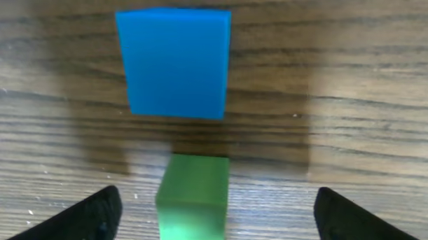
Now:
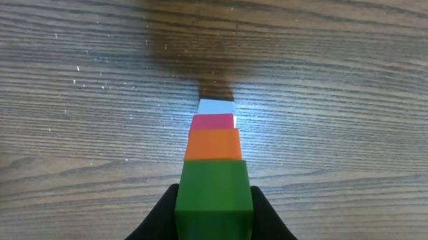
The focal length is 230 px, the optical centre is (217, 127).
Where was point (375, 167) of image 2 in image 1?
out of view
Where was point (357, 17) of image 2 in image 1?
[395, 170]
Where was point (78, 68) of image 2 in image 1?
[30, 212]
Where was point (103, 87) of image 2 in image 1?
hidden
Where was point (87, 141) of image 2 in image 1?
out of view
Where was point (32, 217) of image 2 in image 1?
out of view
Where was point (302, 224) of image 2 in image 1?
out of view
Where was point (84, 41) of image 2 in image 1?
[32, 188]
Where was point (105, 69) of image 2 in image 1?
hidden
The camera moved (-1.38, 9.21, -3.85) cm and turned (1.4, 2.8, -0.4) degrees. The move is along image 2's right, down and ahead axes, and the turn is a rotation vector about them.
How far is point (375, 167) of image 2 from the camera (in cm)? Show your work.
In image 1: out of view, so can't triangulate
Depth: about 19.7 cm
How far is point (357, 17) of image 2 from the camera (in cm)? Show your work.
In image 1: (395, 170)
Lens distortion: small
Without the rotation = (395, 170) rotated by (-1.4, -2.8, 0.4) degrees = (378, 175)
Shift in y = 175 - 17 = 158 px
Pixels from centre = 175 - 127 = 48 px
Depth = (focal length * move down - pixels from centre * move ahead) / shift = (230 * 9.21 - 48 * (-3.85)) / 158 = (2118.3 - (-184.8)) / 158 = 2303.1 / 158 = 14.6 cm
